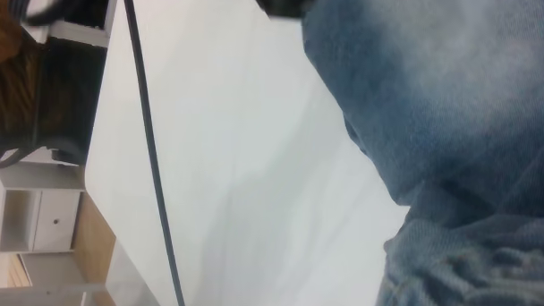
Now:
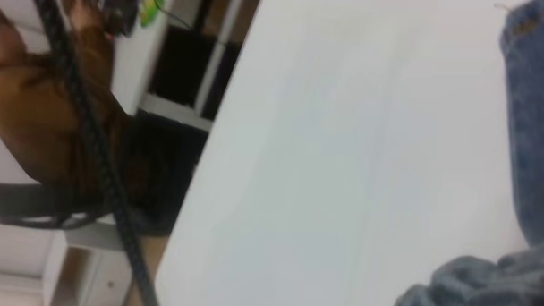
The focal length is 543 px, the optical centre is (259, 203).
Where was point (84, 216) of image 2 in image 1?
[17, 151]
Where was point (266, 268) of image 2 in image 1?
[168, 140]
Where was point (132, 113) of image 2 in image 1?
[43, 40]
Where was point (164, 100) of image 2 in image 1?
[73, 24]
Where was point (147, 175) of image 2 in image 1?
[70, 103]
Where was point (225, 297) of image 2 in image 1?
[142, 172]
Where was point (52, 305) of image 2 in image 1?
[1, 249]
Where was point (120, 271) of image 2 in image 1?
[63, 208]
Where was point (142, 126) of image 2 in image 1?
[56, 51]
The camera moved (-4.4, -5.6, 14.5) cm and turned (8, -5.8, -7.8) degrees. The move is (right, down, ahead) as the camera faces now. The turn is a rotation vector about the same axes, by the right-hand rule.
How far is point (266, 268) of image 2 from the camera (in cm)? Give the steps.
Match in image 1: (168, 140)
Lens distortion: small
With the camera's turn undone = (168, 140) rotated by (-8, 5.8, 7.8) degrees = (228, 208)
Disparity in y = 208 − 268 = -60 px
Pixels from centre = 208 − 203 = 5 px
Depth = (focal length × move down − pixels from centre × move ahead) / disparity = (543 × (-5.6) − 5 × 14.5) / (-60) = (-3040.8 − 72.5) / (-60) = -3113.3 / (-60) = 51.9 cm
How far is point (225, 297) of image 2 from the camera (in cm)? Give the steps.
Match in image 1: (142, 172)
Lens distortion: small
With the camera's turn undone = (142, 172) rotated by (-8, 5.8, 7.8) degrees = (198, 236)
Disparity in y = 236 − 297 = -61 px
Pixels from centre = 236 − 203 = 33 px
Depth = (focal length × move down − pixels from centre × move ahead) / disparity = (543 × (-5.6) − 33 × 14.5) / (-61) = (-3040.8 − 478.5) / (-61) = -3519.3 / (-61) = 57.7 cm
